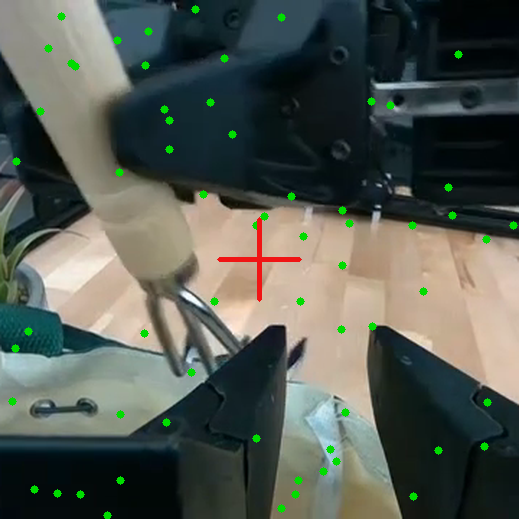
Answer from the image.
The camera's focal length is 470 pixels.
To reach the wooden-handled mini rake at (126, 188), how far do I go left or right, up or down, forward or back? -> left 4.3 cm, then up 3.7 cm, then forward 0.1 cm
